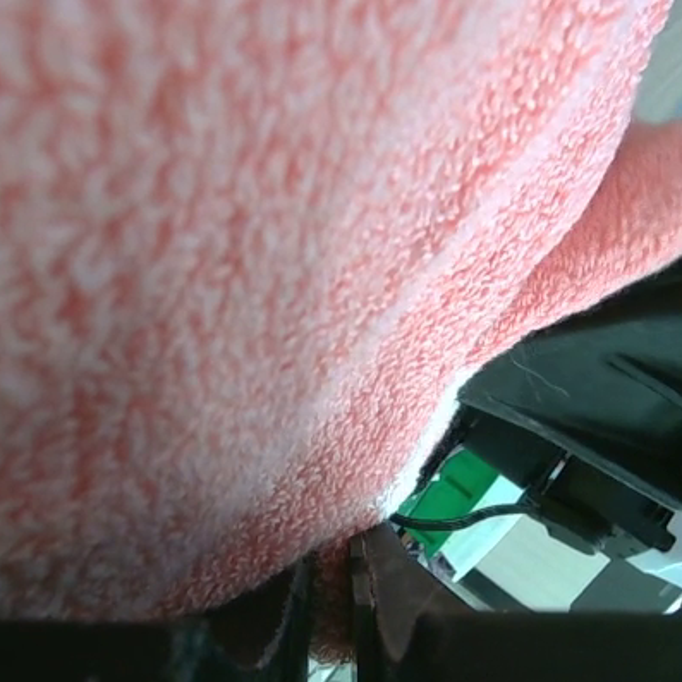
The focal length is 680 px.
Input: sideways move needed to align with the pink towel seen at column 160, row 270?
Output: left: 1.4cm
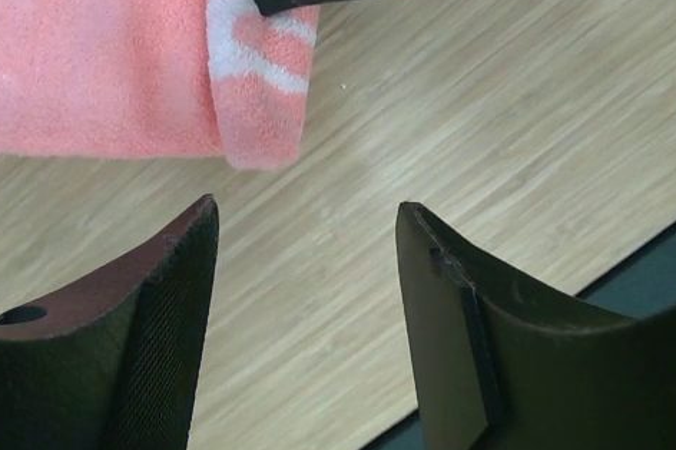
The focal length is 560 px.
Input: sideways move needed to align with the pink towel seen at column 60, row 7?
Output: left: 9.5cm
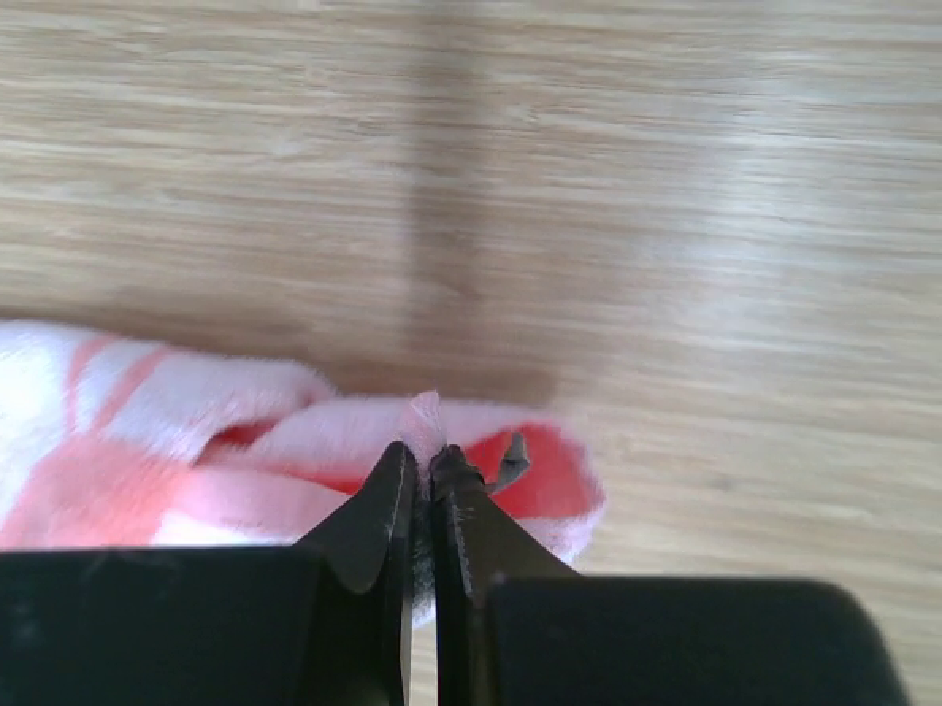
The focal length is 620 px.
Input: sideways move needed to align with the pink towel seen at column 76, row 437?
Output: left: 10.8cm
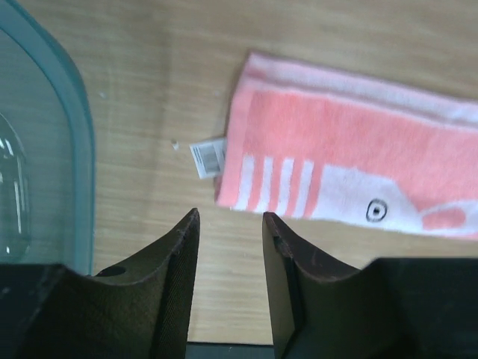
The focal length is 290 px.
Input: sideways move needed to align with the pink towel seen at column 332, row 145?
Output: right: 8.1cm
